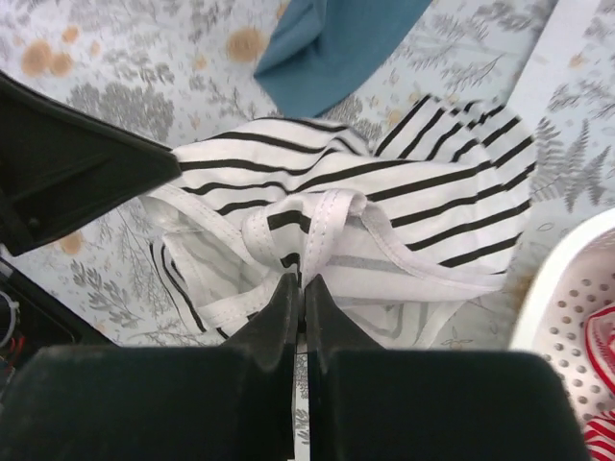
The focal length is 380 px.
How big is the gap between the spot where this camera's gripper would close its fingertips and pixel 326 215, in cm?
2.8

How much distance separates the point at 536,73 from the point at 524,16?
0.218 ft

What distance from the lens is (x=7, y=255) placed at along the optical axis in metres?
0.435

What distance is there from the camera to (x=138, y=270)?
388 mm

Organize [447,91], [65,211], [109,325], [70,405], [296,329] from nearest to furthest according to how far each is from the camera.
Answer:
[70,405] < [296,329] < [65,211] < [447,91] < [109,325]

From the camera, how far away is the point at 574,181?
30.0 centimetres

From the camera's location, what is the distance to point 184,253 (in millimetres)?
216

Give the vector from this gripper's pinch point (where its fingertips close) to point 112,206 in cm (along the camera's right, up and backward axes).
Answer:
(-9.6, 3.3, -3.9)

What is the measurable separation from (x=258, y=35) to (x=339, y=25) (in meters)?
0.087

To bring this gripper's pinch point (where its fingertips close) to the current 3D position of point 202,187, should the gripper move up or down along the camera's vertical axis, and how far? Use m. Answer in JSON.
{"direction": "up", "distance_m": 0.045}

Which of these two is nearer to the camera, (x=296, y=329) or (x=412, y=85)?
(x=296, y=329)

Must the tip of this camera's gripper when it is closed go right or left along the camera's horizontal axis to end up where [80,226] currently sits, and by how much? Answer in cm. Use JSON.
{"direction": "left", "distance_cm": 10.6}

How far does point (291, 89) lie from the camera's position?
362 millimetres

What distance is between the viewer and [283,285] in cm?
12.6

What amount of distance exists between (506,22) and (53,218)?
0.377 meters

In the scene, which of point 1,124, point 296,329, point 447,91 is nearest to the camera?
point 296,329

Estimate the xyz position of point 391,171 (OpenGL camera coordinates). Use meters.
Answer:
(0.057, 0.043, -0.256)

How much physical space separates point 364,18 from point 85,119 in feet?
0.939

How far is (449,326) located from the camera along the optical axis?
311 millimetres

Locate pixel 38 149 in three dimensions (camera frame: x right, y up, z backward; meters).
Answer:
(-0.116, 0.037, -0.161)

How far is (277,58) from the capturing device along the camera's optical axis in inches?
13.74

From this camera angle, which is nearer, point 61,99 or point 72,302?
point 72,302

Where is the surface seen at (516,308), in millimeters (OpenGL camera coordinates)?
(167, -59, -299)

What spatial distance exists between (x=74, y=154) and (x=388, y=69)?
0.281m

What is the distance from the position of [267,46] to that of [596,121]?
0.304 m

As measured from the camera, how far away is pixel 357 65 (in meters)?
0.352
